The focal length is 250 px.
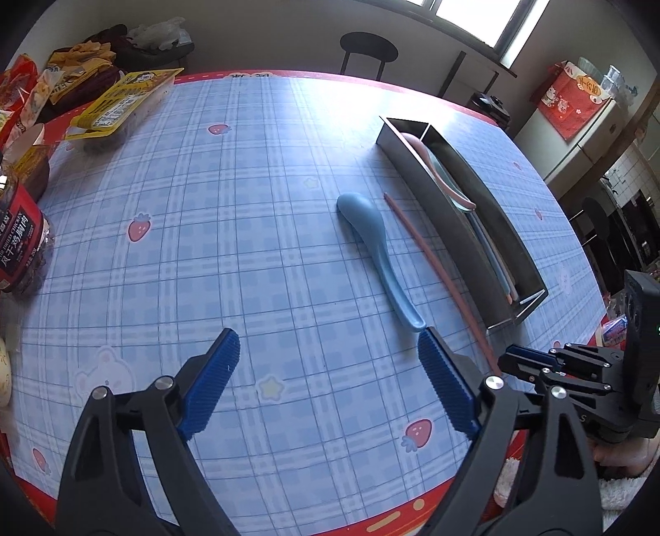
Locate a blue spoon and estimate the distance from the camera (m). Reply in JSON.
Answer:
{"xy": [373, 248], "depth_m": 0.215}

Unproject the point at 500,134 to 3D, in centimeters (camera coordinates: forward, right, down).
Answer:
(52.8, 48.5, -36.9)

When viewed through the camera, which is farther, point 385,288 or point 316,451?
point 385,288

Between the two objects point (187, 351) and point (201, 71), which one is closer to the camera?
point (187, 351)

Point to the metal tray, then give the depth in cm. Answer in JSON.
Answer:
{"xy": [516, 264], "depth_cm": 24.4}

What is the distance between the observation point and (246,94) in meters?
0.312

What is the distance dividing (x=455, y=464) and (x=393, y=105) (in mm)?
530

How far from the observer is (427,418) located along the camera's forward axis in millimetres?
164

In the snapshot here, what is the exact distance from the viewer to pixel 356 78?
43.0 cm

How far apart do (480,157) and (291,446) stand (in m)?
0.521

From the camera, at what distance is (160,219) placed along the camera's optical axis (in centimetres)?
18.9

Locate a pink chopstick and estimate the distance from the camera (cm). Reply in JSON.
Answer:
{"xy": [433, 264], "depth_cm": 23.3}

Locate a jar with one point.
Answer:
(23, 243)

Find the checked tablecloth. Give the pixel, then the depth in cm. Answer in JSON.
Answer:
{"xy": [206, 231], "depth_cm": 19.6}

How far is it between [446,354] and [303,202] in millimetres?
189

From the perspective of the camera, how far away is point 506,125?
99.6 cm

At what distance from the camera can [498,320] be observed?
0.652 feet

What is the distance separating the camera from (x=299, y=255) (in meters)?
0.206

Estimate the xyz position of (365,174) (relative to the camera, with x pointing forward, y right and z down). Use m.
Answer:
(0.274, 0.041, -0.103)

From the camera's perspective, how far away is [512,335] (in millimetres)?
220

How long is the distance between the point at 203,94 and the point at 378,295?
1.272 ft

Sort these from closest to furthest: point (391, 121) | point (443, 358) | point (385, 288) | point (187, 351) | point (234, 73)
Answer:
1. point (443, 358)
2. point (187, 351)
3. point (385, 288)
4. point (391, 121)
5. point (234, 73)
